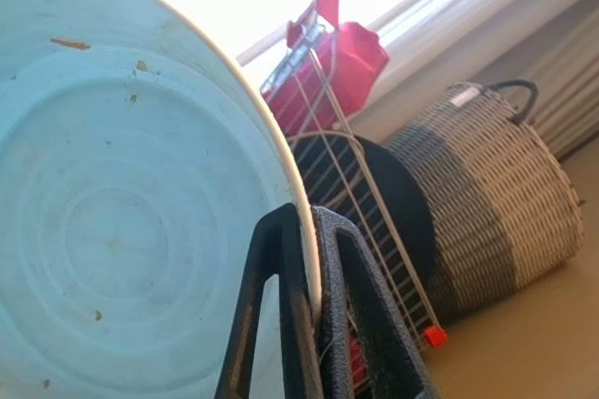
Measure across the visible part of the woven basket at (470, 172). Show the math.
True span ≈ 36.7 cm
Edges: (440, 100), (520, 287)
Span in pixels = √((520 − 440)² + (287 − 100)²) = 203 px
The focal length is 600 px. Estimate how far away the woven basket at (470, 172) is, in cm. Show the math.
Depth = focal length × true span ÷ span in pixels = 600 × 36.7 ÷ 203 = 108.5 cm
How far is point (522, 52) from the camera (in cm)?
115.6
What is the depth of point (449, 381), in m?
1.022
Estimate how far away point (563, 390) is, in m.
0.883
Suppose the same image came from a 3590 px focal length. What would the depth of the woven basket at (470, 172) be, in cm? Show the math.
Depth = focal length × true span ÷ span in pixels = 3590 × 36.7 ÷ 203 = 649.0 cm
